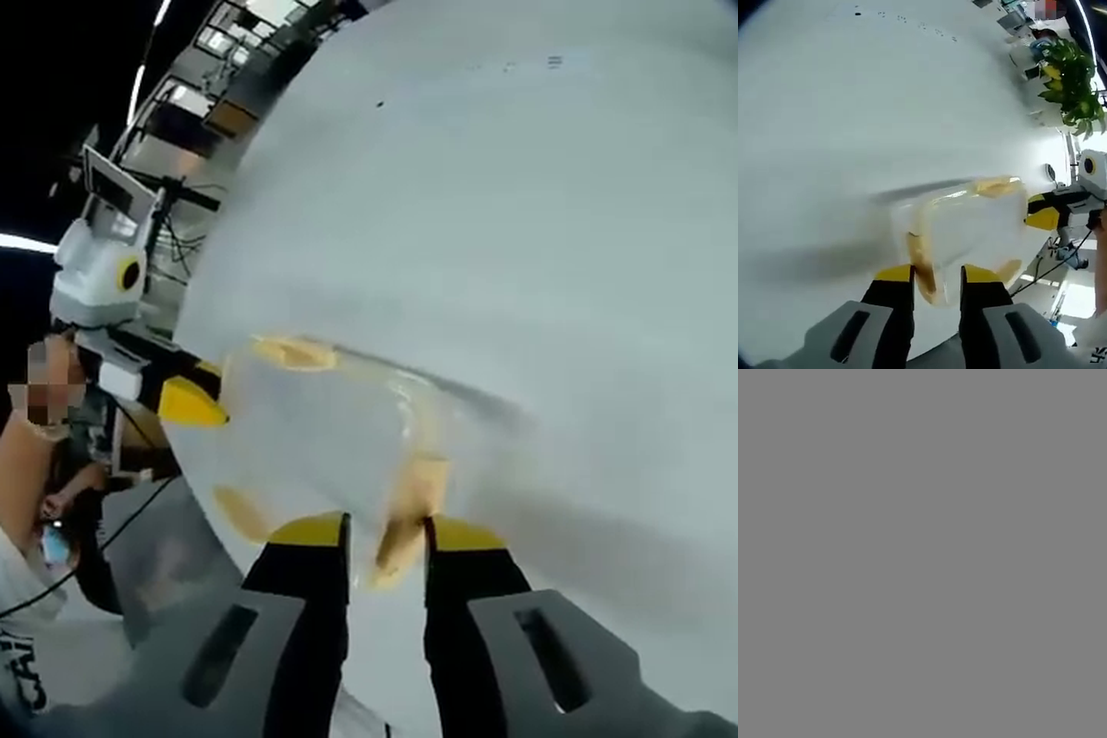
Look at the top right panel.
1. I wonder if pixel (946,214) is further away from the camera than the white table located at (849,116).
Yes
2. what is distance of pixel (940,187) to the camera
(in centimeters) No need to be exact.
Around 21 centimeters.
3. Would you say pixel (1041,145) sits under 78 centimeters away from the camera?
Yes
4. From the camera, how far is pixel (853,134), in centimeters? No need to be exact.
Its depth is about 16 centimeters.
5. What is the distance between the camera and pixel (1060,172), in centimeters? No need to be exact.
It's 67 centimeters away.
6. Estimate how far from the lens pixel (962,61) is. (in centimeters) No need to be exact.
It's 26 centimeters away.
